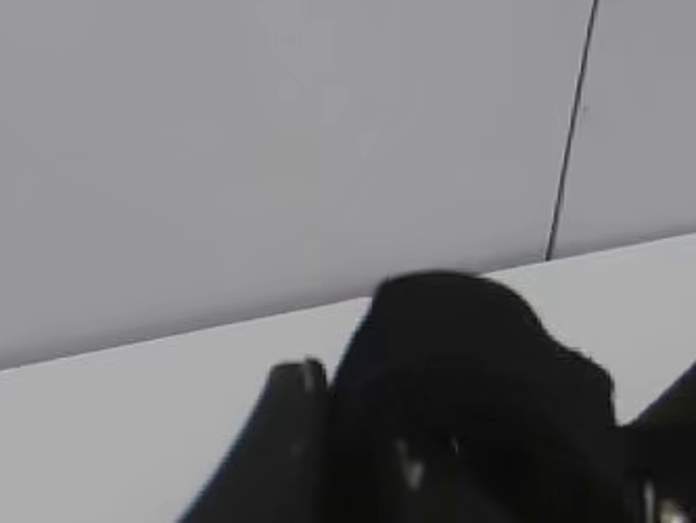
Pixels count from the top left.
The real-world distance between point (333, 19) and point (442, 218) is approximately 14.6 cm.
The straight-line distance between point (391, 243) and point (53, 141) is 20.4 cm.
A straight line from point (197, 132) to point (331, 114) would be 7.2 cm long.
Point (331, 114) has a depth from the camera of 52.5 cm.
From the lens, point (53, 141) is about 46.7 cm away.
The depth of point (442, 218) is 59.1 cm.
